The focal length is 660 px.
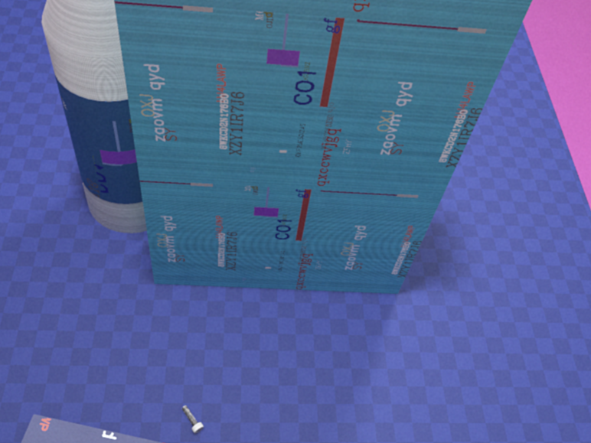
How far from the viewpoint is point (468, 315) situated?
20.97 inches

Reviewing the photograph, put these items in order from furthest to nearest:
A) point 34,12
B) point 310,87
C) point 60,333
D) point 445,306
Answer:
point 34,12 → point 445,306 → point 60,333 → point 310,87

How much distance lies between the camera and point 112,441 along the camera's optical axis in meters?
0.42

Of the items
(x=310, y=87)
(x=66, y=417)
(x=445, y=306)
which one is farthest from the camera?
(x=445, y=306)

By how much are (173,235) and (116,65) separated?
12.4 cm

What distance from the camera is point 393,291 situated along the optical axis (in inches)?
20.99

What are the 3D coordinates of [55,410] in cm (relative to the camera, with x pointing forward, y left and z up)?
(45.6, 16.5, -13.0)

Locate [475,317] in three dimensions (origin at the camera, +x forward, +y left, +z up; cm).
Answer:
(53.2, -14.5, -7.7)

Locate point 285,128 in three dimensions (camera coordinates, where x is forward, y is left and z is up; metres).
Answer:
(0.379, 0.006, 0.053)

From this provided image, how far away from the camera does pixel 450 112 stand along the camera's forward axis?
0.37 metres

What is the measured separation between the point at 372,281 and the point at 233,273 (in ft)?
0.36

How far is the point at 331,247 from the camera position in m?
0.48

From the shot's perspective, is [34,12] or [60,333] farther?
[34,12]

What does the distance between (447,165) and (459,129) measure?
0.03 meters

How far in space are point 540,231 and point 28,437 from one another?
44.2cm

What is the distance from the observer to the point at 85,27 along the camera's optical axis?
1.267 ft

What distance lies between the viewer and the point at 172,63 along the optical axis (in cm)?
33.9

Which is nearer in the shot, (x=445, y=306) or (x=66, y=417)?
(x=66, y=417)

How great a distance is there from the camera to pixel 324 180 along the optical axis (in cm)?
41.7

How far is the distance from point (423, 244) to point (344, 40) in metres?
0.28

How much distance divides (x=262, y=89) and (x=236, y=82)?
0.01 meters

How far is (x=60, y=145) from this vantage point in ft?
1.94

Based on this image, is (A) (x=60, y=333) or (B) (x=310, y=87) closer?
(B) (x=310, y=87)
